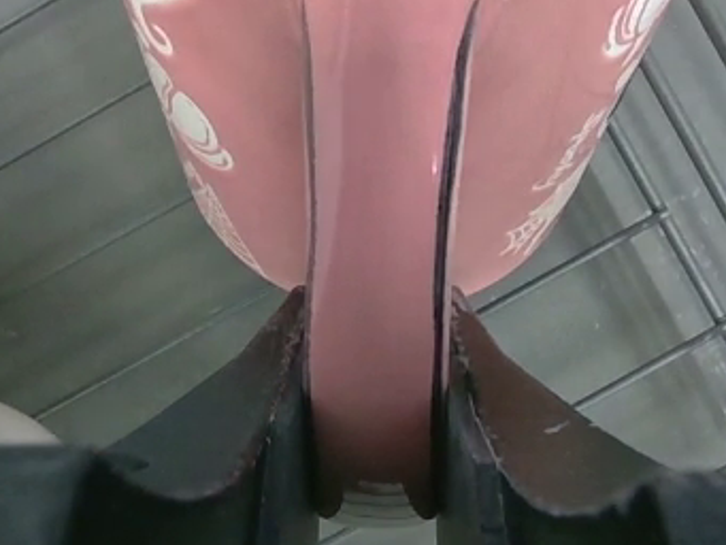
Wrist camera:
Measured in 3D, the distance from the point at 680,188 to the point at 541,331 is 52 mm.
The point at 190,248 appears at a camera distance of 223 mm.
Taking depth into account, the point at 158,507 and the point at 226,47 are 67 mm apart.
Relative to the camera, the point at 541,331 sits at a depth of 221 mm.
Between the point at 43,62 and the point at 190,248, the distance is 65 mm.
From the lens, the point at 680,188 is about 217 mm away.
The point at 43,62 is at a depth of 222 mm.
